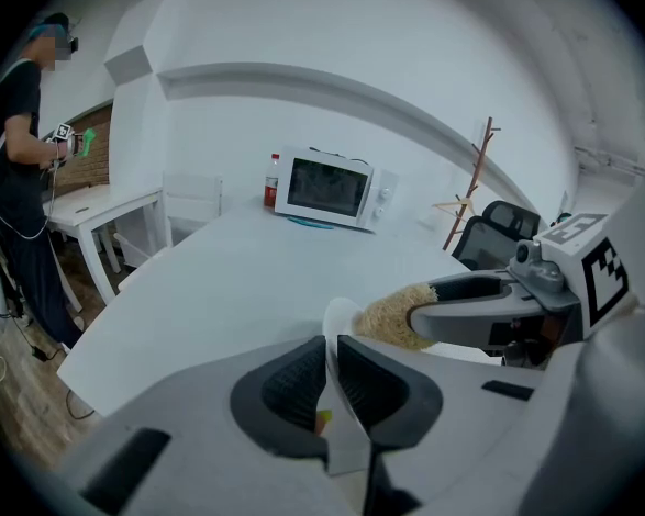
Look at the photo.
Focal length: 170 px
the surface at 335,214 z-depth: 60.8 centimetres.
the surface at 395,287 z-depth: 34.1 centimetres.
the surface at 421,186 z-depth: 101.3 centimetres.
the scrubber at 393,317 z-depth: 13.1 centimetres.
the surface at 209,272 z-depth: 25.8 centimetres.
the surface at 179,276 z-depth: 22.9 centimetres.
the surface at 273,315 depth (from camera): 21.7 centimetres.
